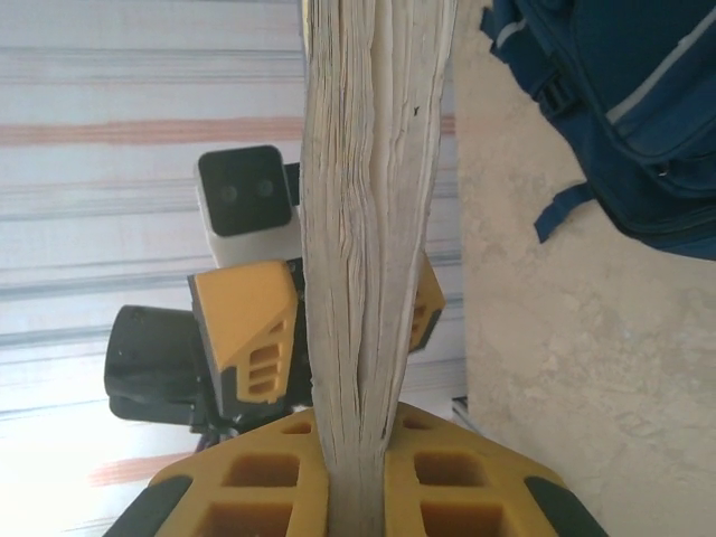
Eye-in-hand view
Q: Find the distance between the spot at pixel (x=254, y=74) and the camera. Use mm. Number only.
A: 659
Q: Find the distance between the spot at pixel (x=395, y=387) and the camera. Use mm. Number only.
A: 71
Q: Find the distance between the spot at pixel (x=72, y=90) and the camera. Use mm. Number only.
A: 620
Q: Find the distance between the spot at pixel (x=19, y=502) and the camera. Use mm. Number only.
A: 667
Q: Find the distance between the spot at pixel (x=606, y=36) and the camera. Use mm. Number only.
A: 282
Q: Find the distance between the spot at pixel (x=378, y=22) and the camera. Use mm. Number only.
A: 62
